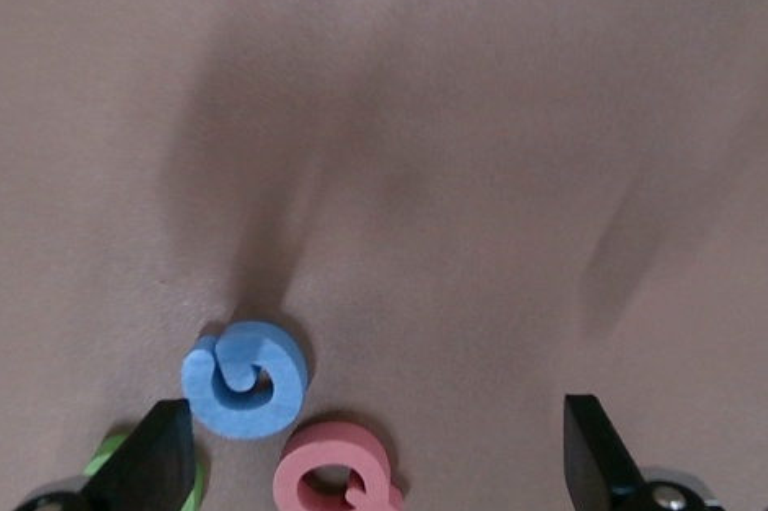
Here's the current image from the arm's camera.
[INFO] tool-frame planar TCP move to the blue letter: Left 3.5 cm, up 0.6 cm
